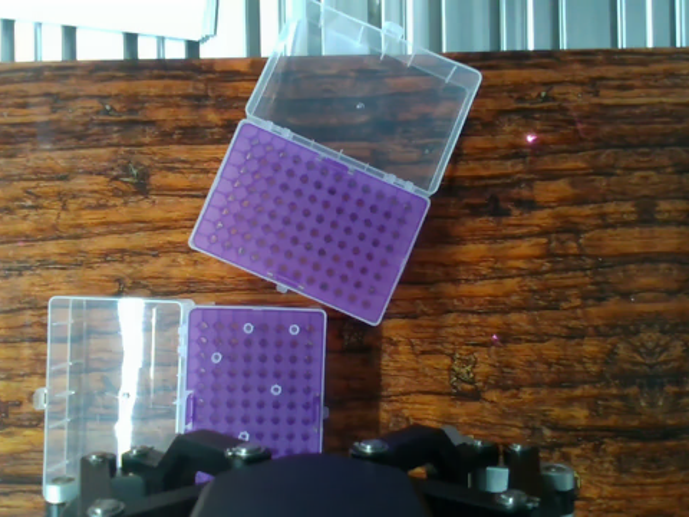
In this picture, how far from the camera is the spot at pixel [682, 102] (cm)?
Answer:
approx. 43.5 cm
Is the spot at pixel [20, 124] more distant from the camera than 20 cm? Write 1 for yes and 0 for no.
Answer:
1
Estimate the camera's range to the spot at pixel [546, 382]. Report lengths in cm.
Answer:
approx. 43.1 cm
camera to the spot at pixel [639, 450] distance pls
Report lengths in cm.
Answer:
approx. 43.3 cm
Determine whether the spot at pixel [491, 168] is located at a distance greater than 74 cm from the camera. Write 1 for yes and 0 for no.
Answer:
0
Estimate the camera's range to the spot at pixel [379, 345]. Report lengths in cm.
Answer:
approx. 42.5 cm
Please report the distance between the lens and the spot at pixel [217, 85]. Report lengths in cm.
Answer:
approx. 41.9 cm
